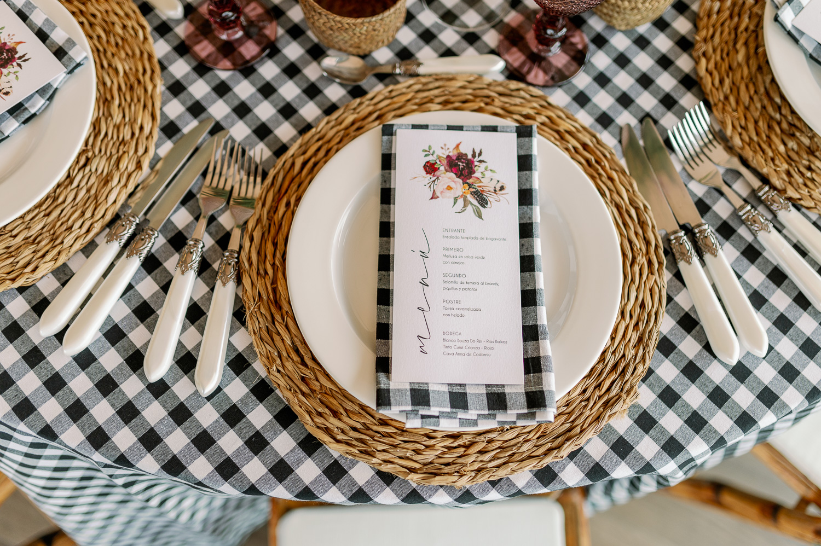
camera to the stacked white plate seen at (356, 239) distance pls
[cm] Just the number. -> 50.8
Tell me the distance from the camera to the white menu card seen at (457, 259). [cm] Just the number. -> 48.4
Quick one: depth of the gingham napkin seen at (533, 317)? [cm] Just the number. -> 47.0
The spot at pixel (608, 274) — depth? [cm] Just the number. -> 48.1
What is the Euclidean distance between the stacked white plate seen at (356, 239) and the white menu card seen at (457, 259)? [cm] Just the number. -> 9.3
